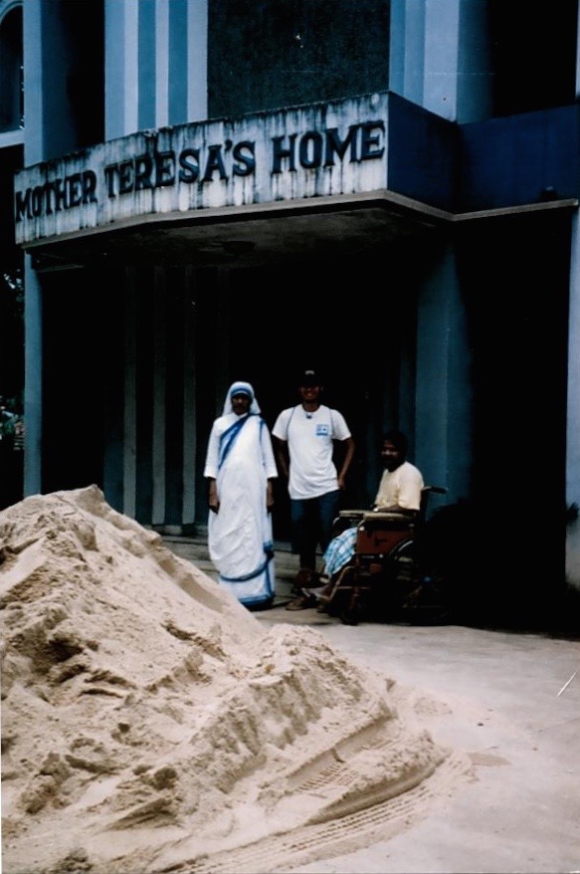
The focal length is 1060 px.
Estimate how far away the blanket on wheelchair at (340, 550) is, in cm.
737.1
